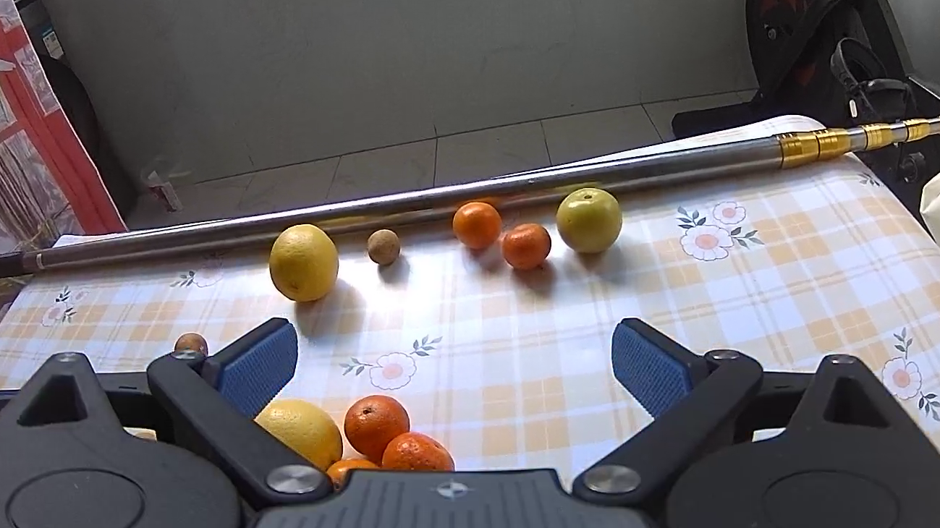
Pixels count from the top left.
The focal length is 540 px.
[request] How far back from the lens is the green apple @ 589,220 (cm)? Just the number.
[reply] 36.7
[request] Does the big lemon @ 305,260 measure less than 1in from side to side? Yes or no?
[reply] No
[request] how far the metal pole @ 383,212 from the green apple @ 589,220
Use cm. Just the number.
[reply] 17.7
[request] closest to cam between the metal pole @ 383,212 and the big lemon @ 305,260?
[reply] big lemon
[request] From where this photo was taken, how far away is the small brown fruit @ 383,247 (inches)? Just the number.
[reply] 16.5
